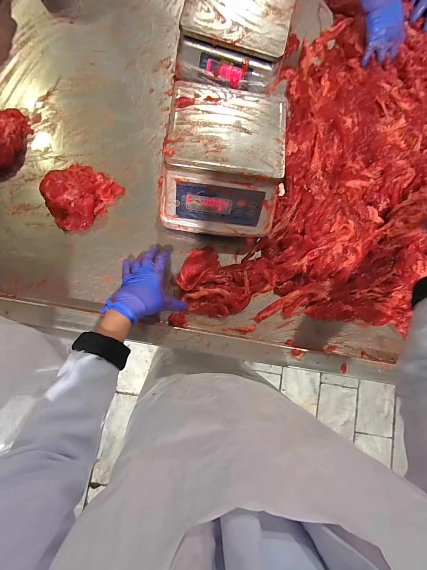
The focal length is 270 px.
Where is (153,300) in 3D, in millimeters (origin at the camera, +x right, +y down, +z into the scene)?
(-96, 25, 441)

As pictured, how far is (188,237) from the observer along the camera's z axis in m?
0.59

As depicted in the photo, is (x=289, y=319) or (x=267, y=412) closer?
(x=267, y=412)

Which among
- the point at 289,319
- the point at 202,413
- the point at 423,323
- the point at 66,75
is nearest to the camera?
the point at 202,413

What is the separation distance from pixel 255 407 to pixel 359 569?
0.18 m

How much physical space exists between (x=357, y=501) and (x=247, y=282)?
16.54 inches

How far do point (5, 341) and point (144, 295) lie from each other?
23.2cm

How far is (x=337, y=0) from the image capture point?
2.325ft

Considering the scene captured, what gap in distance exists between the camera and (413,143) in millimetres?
590

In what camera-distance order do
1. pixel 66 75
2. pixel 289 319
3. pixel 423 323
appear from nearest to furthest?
pixel 423 323 < pixel 289 319 < pixel 66 75

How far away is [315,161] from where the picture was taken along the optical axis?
60.8 cm

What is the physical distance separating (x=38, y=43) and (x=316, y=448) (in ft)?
3.14

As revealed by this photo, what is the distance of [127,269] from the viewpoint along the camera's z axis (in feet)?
1.71

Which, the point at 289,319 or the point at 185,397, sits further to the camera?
the point at 289,319

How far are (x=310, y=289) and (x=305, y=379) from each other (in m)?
0.94

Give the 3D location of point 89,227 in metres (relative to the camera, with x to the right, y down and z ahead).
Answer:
(-0.257, -0.119, 0.570)

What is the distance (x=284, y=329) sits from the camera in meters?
0.58

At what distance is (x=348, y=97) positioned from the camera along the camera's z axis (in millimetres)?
634

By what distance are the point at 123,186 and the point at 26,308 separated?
0.32 metres

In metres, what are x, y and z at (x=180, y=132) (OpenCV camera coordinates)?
(-0.056, -0.261, 0.471)

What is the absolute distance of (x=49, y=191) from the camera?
54.0 cm

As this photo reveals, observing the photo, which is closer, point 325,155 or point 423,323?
point 423,323

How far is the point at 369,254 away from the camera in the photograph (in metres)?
0.59
